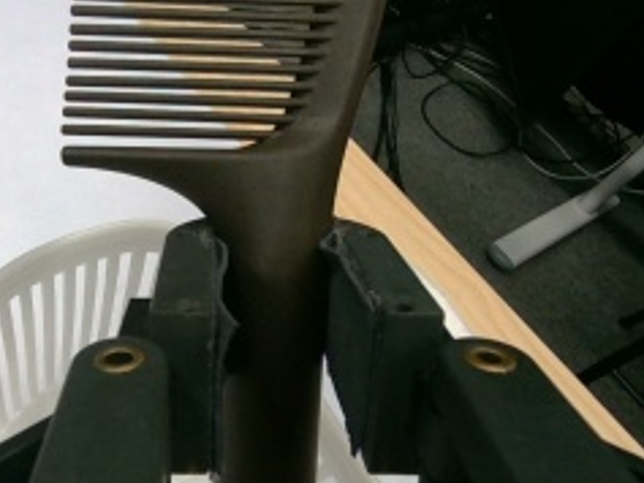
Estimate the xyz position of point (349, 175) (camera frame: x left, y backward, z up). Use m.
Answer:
(-0.016, -0.381, 0.042)

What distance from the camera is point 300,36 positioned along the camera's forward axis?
7.7cm

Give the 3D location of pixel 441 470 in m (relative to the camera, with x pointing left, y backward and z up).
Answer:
(-0.013, -0.068, -0.025)

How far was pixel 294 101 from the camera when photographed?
7.8 centimetres

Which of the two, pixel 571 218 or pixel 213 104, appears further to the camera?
pixel 571 218

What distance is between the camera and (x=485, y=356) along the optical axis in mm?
69

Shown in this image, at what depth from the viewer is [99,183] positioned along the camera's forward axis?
0.28m

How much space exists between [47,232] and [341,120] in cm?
21.3

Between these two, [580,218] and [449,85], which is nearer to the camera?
[580,218]

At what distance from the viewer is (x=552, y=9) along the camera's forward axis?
1446 millimetres

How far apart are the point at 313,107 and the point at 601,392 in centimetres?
130.3

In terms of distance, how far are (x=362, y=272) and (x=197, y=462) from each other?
0.099 feet

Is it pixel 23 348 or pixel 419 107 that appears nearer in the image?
pixel 23 348

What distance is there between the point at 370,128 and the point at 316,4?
1.42 m

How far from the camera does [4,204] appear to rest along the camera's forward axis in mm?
250

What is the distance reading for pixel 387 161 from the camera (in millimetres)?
1413

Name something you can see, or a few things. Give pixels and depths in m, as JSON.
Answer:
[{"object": "basket", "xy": [39, 302], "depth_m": 0.161}, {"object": "dark brown comb", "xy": [245, 58], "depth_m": 0.076}]

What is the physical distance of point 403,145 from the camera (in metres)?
1.48
